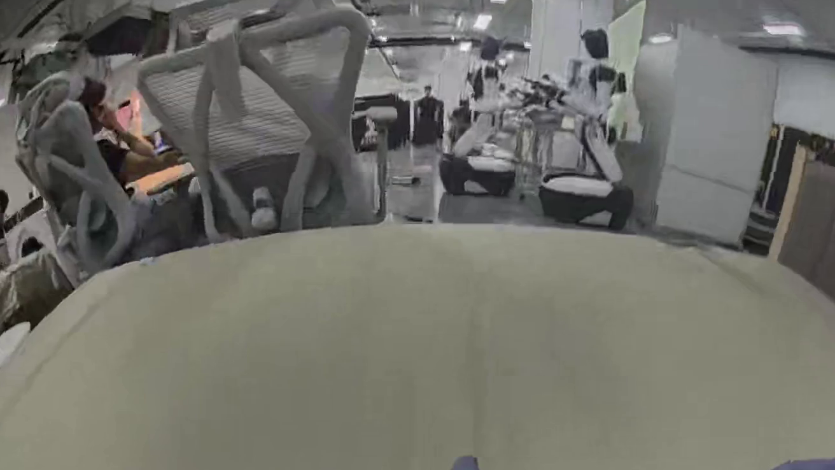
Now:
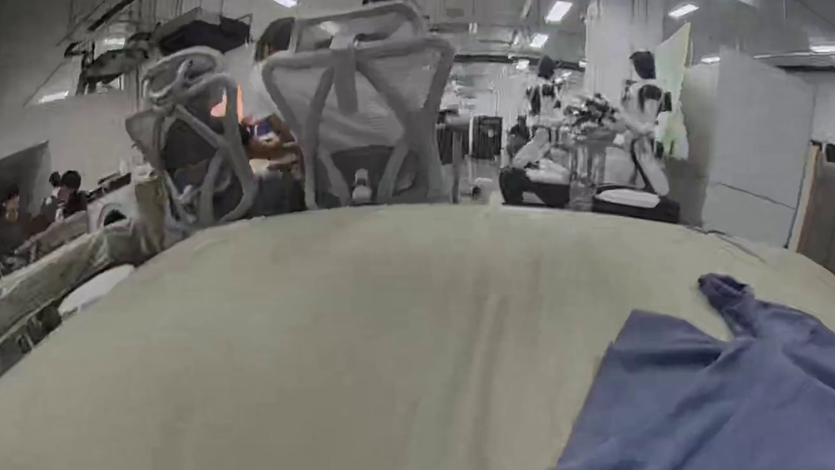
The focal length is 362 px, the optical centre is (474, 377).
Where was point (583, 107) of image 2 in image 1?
[528, 89]
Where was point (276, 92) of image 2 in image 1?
[154, 102]
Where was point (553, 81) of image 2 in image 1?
[497, 62]
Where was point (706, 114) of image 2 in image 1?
[660, 96]
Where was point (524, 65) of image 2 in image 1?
[466, 46]
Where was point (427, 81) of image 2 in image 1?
[335, 69]
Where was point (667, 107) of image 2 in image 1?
[621, 89]
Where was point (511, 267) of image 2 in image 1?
[433, 369]
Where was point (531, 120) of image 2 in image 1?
[473, 104]
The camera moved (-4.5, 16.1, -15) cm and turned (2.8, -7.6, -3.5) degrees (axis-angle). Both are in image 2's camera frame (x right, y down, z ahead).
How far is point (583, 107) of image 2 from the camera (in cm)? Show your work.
Same point in image 1: (528, 89)
Lens distortion: too large to triangulate
Estimated depth ≈ 226.0 cm
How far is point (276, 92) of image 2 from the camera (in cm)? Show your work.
Same point in image 1: (154, 102)
Lens distortion: too large to triangulate
Estimated depth ≈ 65.1 cm
